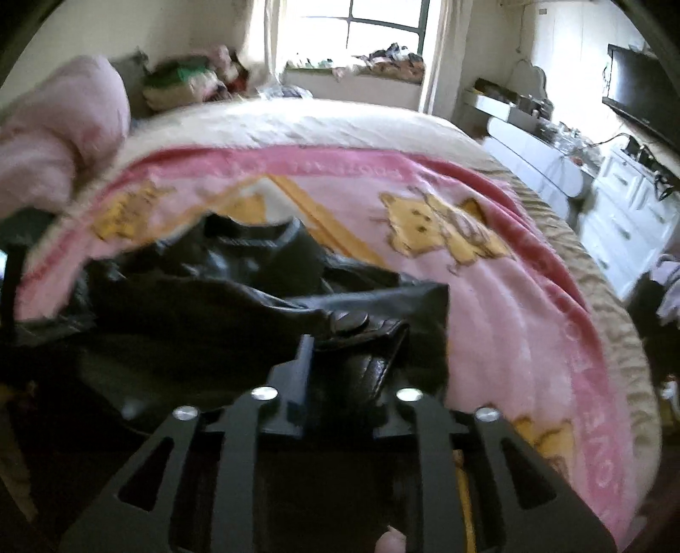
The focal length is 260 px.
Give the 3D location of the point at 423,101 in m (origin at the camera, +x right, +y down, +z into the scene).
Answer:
(0.830, -1.723, 1.995)

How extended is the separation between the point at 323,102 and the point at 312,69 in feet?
4.318

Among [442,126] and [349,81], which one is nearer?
[442,126]

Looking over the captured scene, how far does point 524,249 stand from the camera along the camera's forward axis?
13.00 inches

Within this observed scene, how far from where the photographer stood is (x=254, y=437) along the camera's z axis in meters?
0.055

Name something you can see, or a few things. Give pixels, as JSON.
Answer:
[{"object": "snap-buttoned cuff", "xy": [361, 328]}]

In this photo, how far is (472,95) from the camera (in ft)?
5.928

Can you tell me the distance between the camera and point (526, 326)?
238mm

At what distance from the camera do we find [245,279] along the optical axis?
0.259 m

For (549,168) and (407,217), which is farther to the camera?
(549,168)

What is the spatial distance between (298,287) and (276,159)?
1.299 feet

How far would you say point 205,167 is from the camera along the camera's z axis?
1.597 ft

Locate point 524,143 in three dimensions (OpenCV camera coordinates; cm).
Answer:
(124.4, -90.6, 123.2)

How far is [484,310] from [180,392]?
11.74 inches

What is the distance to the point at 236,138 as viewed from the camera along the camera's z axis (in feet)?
2.238

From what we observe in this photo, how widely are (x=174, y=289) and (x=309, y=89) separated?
106.44 inches

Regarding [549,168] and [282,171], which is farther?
[549,168]

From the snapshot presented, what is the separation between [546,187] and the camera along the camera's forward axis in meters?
1.070
